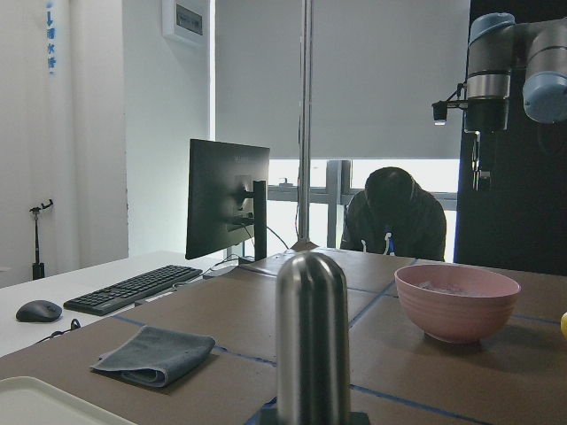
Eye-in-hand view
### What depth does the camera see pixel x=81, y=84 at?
2335 millimeters.

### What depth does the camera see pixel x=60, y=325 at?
980 millimeters.

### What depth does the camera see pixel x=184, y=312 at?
795 millimeters.

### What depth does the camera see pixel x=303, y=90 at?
1389 millimeters.

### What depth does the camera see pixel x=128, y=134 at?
2281 millimeters.

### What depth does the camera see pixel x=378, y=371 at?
575 millimeters.

